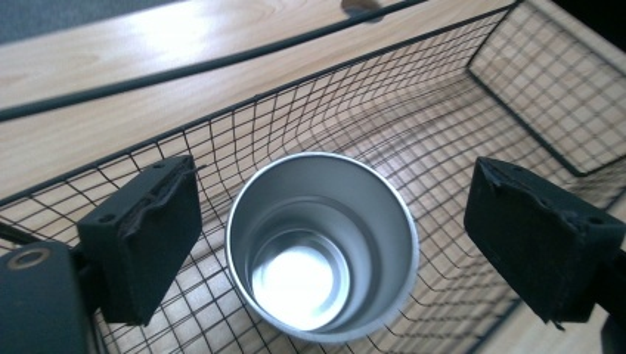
Judging from the image, how far is the point at [371, 39] from the point at [607, 133] (metres)? Answer in a sentence.
Answer:
I'd say 0.248m.
Need the closer of the point at [371, 39] and the point at [155, 87] to the camera. Answer in a sentence.
Answer:
Pretty sure it's the point at [155, 87].
How long would a straight line from the point at [155, 87] to the point at [105, 78] be (metres)? Tell me briefly.
Answer:
~0.040m
Compared with the point at [607, 133], is the point at [105, 78] farther from the camera? Return a boolean.
Answer:
false
Identify the one closer to the camera: the point at [381, 40] or the point at [327, 314]. Answer in a sentence.
Answer:
The point at [327, 314] is nearer the lens.
The point at [285, 34]: less than 0.2m from camera? Return a boolean.
Answer:
false
